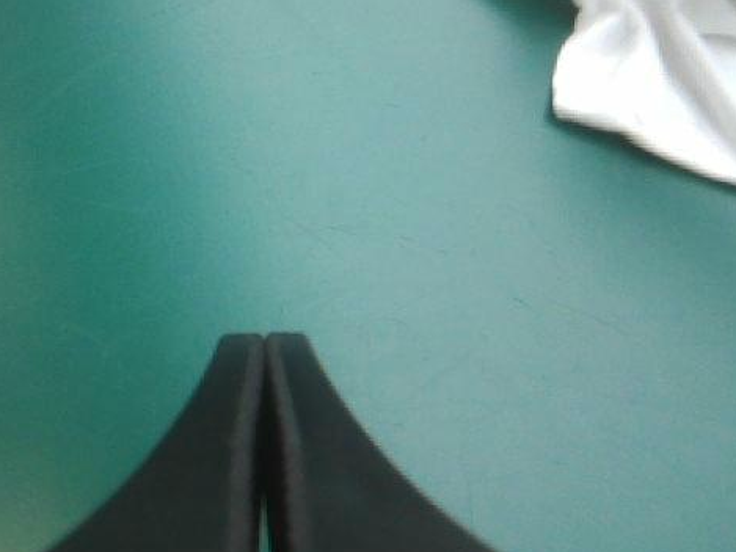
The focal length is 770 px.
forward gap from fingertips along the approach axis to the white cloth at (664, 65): 30 centimetres
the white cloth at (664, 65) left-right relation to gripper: Right
